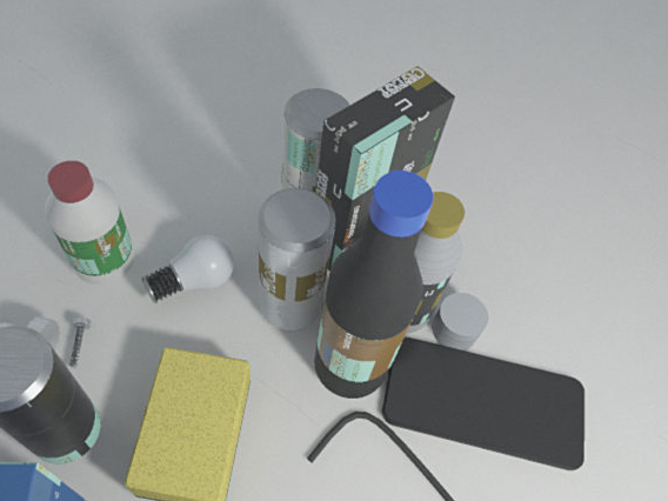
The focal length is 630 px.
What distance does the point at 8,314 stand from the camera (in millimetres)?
509

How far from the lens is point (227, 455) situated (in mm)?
429

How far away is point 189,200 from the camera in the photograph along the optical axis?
23.09 inches

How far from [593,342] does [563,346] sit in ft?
0.087

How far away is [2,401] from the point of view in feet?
1.118

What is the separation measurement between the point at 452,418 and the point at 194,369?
0.661ft

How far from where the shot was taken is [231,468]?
0.451 meters

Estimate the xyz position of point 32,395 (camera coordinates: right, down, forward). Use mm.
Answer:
(-171, 83, 347)

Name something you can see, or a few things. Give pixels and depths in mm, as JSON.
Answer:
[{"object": "bulb", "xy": [192, 268], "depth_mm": 506}, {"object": "cylinder", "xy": [460, 321], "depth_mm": 512}, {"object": "can", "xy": [29, 394], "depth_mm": 347}, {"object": "bolt", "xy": [81, 327], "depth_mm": 500}]

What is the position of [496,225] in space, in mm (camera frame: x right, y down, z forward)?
(153, -24, 604)

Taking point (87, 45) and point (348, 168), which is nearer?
point (348, 168)

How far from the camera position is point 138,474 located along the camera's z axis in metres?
0.416

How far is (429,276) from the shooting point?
17.82 inches

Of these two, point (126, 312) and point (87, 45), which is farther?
point (87, 45)

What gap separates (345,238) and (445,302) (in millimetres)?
99

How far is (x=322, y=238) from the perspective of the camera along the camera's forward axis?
1.377 ft

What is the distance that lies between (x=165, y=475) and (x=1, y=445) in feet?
0.456
